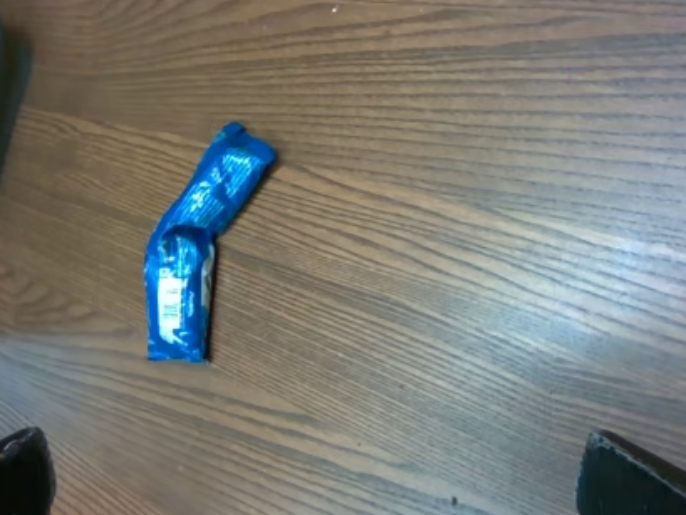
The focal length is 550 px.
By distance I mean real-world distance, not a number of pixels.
* **spatial distance the spot at pixel (x=331, y=413) to the spot at pixel (x=592, y=4):** 0.297 meters
* **the spot at pixel (x=576, y=151) distance from viewpoint:** 0.317 meters
* **the spot at pixel (x=584, y=156) vs the spot at pixel (x=151, y=509) closest:** The spot at pixel (x=584, y=156)
* **range to the spot at pixel (x=136, y=262):** 0.453 meters
* **proximity winner the spot at pixel (x=267, y=17) vs the spot at pixel (x=592, y=4):** The spot at pixel (x=592, y=4)
* **sensor-to-spot at pixel (x=331, y=413) distance:** 0.362 meters
